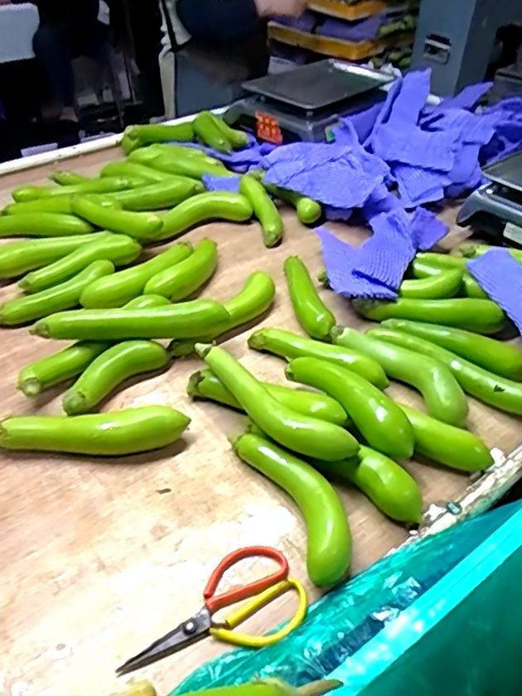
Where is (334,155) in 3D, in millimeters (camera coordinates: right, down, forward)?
(144, -378, 1091)

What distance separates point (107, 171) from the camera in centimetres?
121.2

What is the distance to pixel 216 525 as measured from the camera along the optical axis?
60.6cm

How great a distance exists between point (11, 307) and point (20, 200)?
0.33 meters

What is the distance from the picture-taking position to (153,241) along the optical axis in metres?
1.00

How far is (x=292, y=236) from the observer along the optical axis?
108.0 cm

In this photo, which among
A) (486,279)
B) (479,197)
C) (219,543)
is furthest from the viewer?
(479,197)

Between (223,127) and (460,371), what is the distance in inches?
35.40

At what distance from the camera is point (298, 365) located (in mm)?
712

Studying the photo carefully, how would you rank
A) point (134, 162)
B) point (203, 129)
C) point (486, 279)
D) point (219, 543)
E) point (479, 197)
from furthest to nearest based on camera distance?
point (203, 129)
point (134, 162)
point (479, 197)
point (486, 279)
point (219, 543)

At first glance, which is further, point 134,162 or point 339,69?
point 339,69

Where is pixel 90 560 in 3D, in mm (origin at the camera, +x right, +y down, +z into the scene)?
(-175, 218, 572)

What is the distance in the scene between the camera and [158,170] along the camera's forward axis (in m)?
1.22

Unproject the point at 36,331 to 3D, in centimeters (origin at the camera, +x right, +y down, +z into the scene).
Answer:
(-30.7, -2.2, 76.3)

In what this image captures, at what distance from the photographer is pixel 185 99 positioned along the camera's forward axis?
1.62m

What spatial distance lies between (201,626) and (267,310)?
0.49 meters

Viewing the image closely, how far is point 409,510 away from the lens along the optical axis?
0.59m

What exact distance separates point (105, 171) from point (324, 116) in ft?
1.68

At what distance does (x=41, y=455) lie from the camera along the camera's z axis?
0.67m

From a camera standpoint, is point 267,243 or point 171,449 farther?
point 267,243

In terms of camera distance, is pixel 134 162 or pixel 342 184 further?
pixel 134 162

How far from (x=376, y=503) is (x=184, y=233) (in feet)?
2.13

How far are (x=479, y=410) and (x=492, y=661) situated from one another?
0.28m
